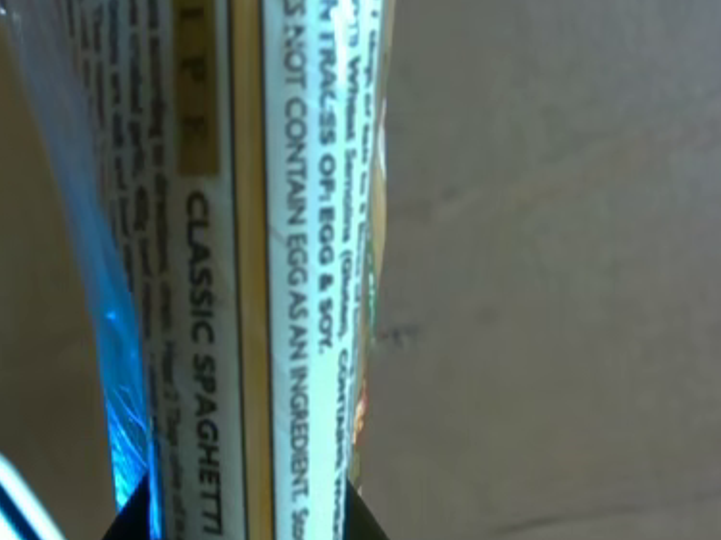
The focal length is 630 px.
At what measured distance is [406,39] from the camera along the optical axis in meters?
0.215

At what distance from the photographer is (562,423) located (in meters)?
0.252

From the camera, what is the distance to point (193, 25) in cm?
4.7

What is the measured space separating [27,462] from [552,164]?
0.894 ft

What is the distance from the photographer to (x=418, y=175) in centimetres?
22.9

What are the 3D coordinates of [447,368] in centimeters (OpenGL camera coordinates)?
(3.2, -3.8, -25.0)

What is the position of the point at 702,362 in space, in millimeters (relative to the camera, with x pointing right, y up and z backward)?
(117, -32, -238)

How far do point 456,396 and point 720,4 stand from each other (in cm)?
15.4

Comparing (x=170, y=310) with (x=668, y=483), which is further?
(x=668, y=483)

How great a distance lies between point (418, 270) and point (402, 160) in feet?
0.136

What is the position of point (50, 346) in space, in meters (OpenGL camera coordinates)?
(-0.142, -0.036, -0.269)

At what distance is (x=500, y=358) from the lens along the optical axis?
0.246m

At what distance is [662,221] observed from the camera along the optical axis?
0.224 meters

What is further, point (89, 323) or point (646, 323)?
point (89, 323)

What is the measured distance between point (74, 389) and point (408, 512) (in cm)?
16.0

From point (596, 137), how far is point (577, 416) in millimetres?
104

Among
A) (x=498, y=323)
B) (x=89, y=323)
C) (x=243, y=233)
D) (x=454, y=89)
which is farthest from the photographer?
(x=89, y=323)

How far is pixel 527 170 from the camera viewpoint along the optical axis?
0.734 ft

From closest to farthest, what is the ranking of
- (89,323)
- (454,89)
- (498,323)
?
(454,89) < (498,323) < (89,323)

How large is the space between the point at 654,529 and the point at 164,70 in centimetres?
27.5

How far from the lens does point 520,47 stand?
21.2 cm

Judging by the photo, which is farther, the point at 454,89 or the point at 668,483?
the point at 668,483

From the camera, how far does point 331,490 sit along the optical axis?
0.061 metres
